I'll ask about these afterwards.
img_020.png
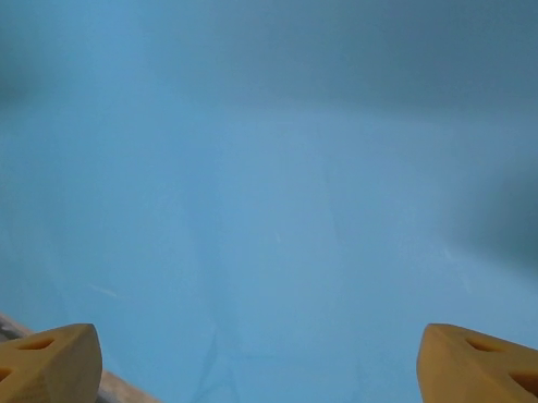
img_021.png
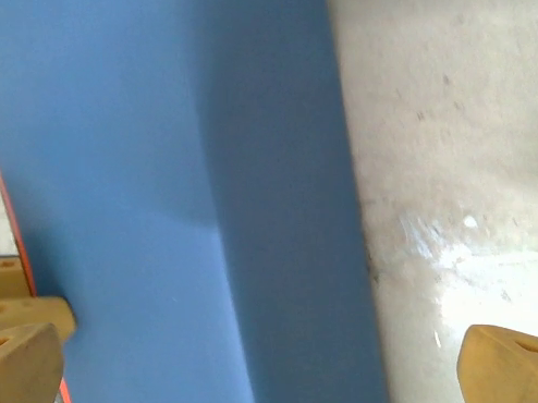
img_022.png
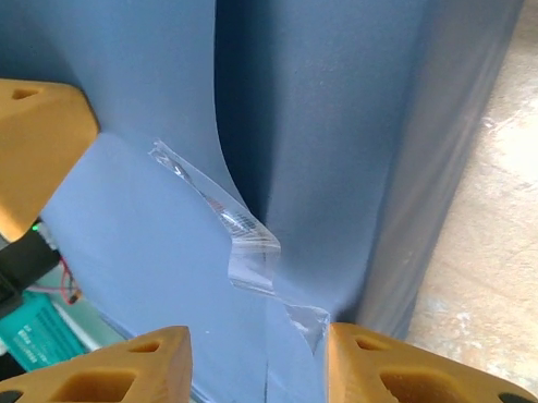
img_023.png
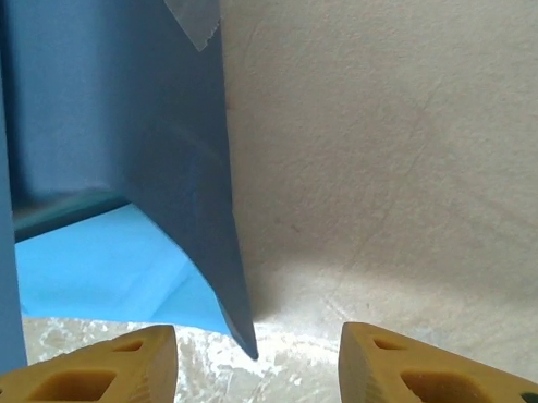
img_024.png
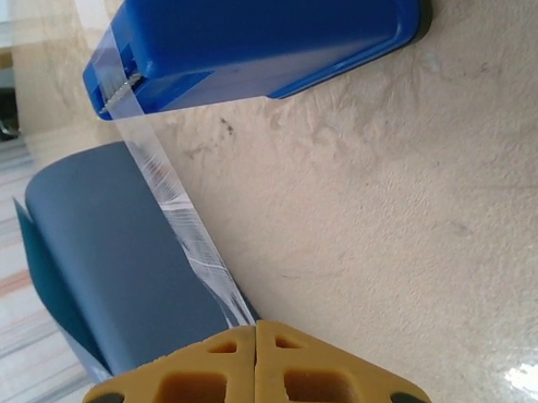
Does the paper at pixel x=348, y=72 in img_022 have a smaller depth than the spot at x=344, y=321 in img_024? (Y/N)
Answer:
Y.
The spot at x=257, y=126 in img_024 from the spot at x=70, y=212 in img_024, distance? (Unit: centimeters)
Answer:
13.1
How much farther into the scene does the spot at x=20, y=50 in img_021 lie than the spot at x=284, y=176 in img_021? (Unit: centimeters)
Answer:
2.1
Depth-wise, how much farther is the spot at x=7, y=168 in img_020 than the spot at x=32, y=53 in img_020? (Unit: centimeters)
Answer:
6.7
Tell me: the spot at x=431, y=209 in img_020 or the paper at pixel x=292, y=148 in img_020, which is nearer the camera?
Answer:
spot at x=431, y=209 in img_020
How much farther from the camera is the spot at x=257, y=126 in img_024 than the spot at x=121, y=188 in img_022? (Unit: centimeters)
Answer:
4.8
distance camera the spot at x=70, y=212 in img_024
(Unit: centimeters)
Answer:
23.7
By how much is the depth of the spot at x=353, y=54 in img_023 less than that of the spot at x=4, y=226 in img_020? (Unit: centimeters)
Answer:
19.1
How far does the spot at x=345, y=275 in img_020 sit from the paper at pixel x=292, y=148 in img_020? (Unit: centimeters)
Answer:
4.5
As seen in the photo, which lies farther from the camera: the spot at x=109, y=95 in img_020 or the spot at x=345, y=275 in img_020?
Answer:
spot at x=109, y=95 in img_020
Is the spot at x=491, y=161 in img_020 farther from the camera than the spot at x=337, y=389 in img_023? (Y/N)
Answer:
N.
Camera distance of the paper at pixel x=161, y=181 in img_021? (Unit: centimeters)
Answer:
12.1
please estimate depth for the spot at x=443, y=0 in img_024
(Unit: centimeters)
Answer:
9.5
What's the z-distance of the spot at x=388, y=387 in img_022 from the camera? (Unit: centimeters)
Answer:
7.3
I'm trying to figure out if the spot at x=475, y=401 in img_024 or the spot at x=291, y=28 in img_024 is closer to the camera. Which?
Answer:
spot at x=291, y=28 in img_024
